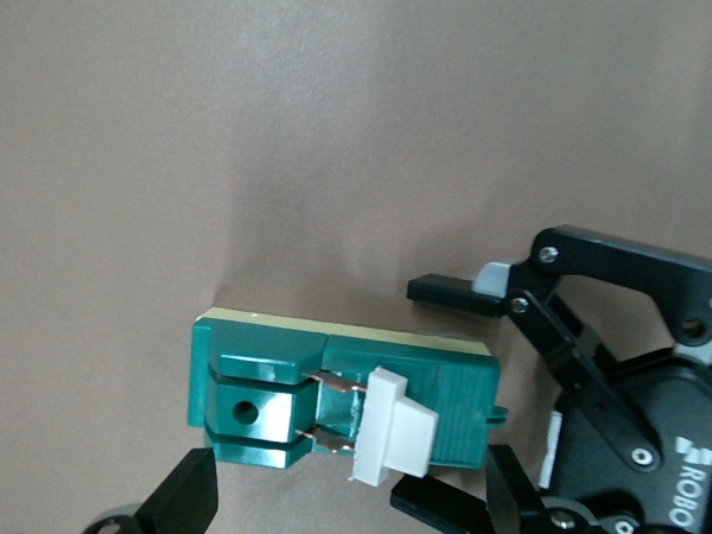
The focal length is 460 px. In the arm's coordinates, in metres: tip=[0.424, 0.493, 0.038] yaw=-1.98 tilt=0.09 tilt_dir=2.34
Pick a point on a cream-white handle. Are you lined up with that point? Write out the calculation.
Cream-white handle: pixel (393, 434)
Spot straight below the gripper: (352, 453)
Gap right in the picture ≈ 0.015 m
Gap up in the picture ≈ 0.013 m
Picture right, in the arm's axes = (cos(yaw), sin(yaw)) = (cos(-1.98), sin(-1.98)) = (-0.398, -0.917)
Picture up, in the arm's axes = (-sin(yaw), cos(yaw)) = (0.917, -0.398)
Move = gap right · picture right + gap up · picture up = 0.015 · (-0.398, -0.917) + 0.013 · (0.917, -0.398) = (0.006, -0.019) m
New position = tip + move = (0.424, 0.493) + (0.006, -0.019) = (0.430, 0.474) m
Length of the move = √(0.006² + (-0.019)²) = 0.01992 m
Lined up (within 0.02 m)? 0.01992 < 0.02, so yes
